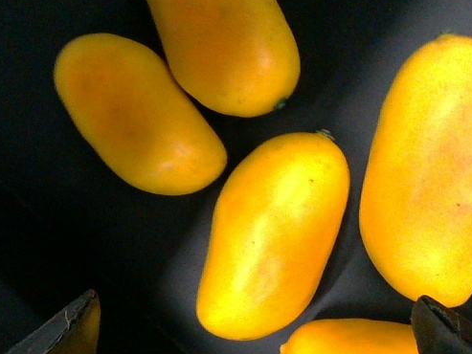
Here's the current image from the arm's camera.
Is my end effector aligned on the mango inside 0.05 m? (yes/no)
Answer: Yes.
